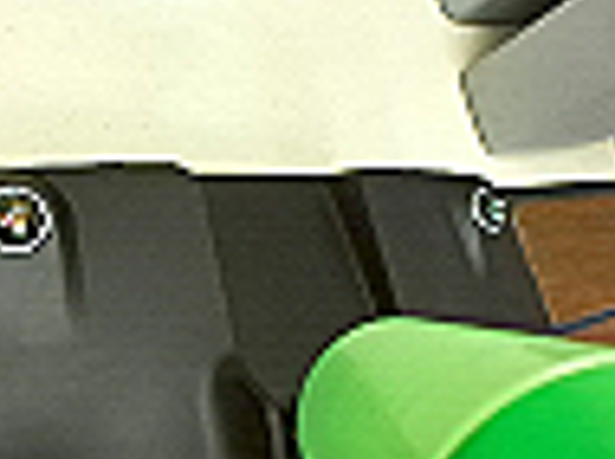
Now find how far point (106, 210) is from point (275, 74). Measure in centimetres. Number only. 41.2
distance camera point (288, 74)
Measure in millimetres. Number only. 840
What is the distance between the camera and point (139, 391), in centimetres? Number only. 44.2
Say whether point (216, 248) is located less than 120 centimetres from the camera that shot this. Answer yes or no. Yes
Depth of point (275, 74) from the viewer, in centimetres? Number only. 82.7
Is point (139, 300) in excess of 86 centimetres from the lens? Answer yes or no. No
